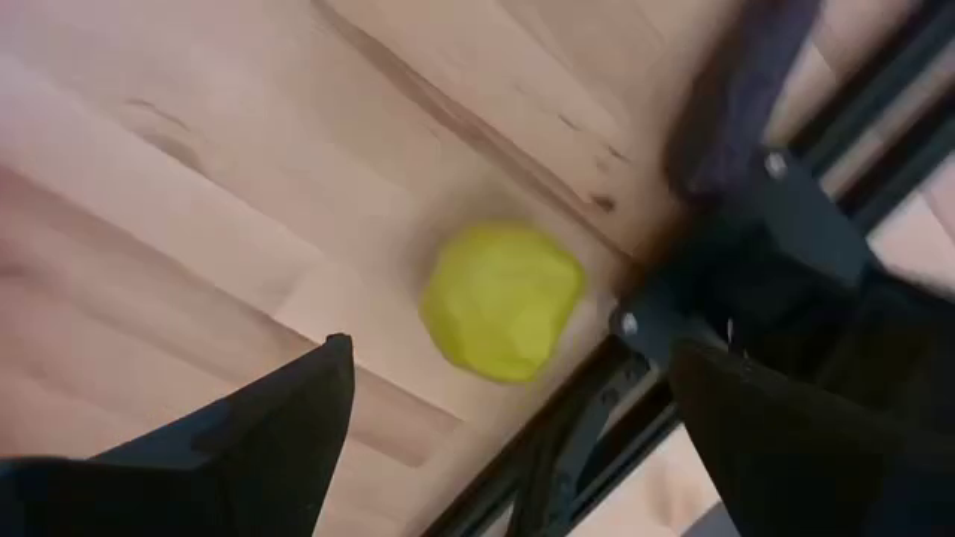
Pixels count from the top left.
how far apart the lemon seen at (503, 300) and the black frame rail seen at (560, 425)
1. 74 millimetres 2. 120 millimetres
2
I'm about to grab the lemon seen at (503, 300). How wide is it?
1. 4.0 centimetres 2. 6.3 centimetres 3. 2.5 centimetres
2
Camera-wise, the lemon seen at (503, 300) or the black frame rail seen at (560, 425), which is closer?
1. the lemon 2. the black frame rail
1
